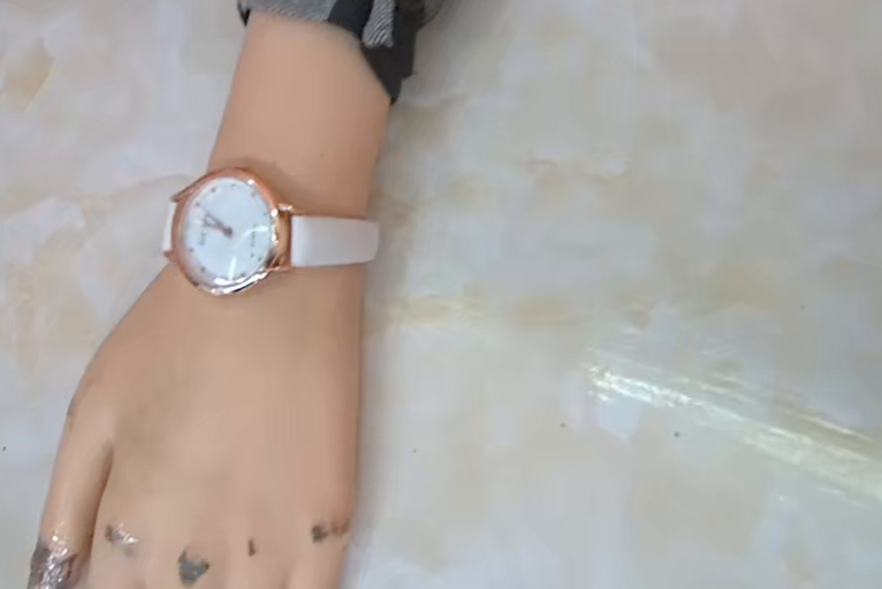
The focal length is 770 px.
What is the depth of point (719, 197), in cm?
22.7
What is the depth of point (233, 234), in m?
0.20
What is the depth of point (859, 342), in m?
0.21
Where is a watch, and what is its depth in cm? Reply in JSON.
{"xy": [238, 233], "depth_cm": 19.6}
